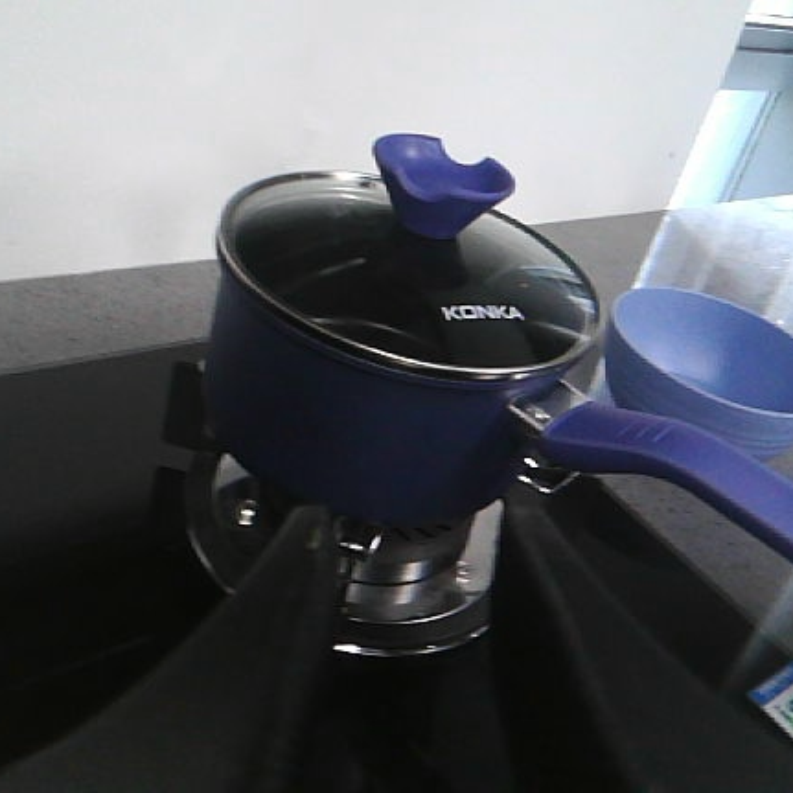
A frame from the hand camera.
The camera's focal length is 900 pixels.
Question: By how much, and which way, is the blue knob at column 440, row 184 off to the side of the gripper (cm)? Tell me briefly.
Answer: 1.1 cm right, roughly.

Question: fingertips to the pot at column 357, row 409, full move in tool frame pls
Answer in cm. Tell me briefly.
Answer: Go 2.0 cm left, 7.4 cm down and 19.6 cm forward.

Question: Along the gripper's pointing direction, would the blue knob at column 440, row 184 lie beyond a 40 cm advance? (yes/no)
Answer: No

